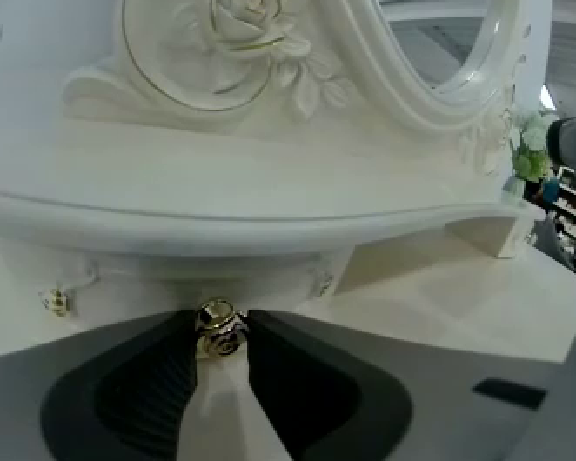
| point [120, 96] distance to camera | 5.1 inches |
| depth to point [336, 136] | 9.9 inches |
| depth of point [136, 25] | 4.4 inches |
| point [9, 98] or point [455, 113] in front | point [9, 98] |
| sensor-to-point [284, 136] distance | 8.6 inches |
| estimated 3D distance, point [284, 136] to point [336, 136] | 2.4 inches |
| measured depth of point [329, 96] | 8.7 inches |
